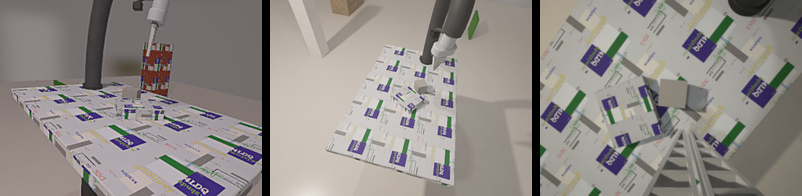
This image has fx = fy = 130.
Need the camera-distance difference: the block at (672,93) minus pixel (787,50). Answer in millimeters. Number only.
-40
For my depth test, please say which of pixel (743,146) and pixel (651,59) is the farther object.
pixel (743,146)
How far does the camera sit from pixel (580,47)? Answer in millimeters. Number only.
313
